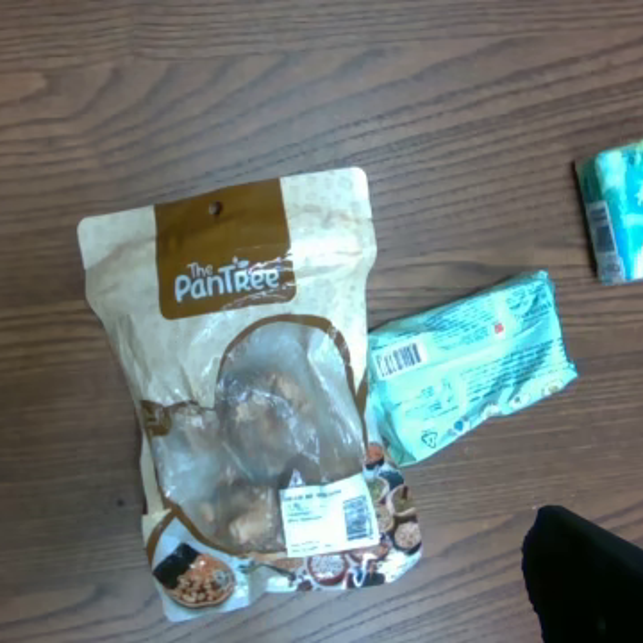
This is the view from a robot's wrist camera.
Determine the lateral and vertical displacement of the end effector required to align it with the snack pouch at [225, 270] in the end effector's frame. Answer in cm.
1.2 cm left, then 3.2 cm down

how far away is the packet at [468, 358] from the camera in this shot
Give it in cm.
32.0 cm

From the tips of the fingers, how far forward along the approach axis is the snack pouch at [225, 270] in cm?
20.1 cm

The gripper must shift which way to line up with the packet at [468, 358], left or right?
right

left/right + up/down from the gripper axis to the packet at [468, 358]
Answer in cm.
12.0 cm right, then 8.6 cm down

